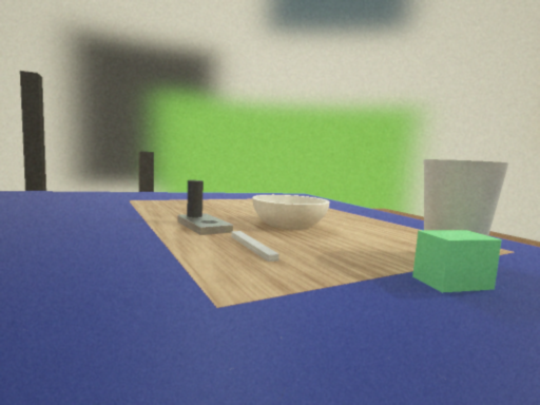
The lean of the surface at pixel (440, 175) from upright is 6 deg.
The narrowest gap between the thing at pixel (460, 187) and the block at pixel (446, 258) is 1.7 cm.
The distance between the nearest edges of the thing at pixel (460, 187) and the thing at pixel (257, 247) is 14.0 cm.
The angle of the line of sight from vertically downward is 83 deg.
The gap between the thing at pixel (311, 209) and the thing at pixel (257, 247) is 5.3 cm.
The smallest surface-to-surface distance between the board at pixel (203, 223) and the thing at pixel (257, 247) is 1.8 cm.
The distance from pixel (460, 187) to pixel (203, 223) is 25.4 cm.
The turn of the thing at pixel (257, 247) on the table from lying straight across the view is 63 deg.
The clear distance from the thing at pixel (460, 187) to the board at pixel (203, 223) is 19.6 cm.
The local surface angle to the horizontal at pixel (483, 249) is 90 deg.
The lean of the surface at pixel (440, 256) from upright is 0 deg.
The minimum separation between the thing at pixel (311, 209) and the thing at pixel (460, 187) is 11.6 cm.
